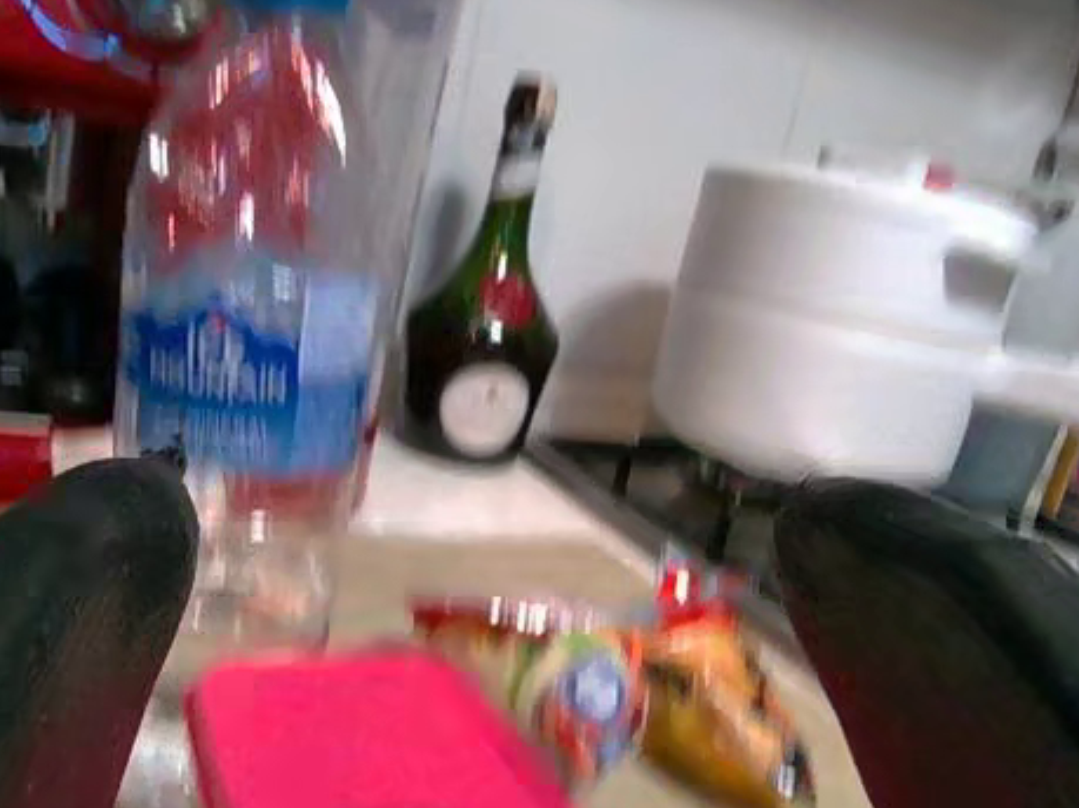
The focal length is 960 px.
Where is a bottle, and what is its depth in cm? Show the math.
Pixel: (250, 250)
Edges: (122, 301), (378, 315)
Size in the image = √((378 - 122)² + (315 - 301)²) = 256 px
True size ≈ 5.9 cm
Depth = focal length · true size / size in the image = 960 · 5.9 / 256 = 22.1 cm
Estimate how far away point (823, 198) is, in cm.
51.2
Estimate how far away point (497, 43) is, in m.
0.630
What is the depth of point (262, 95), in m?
0.204
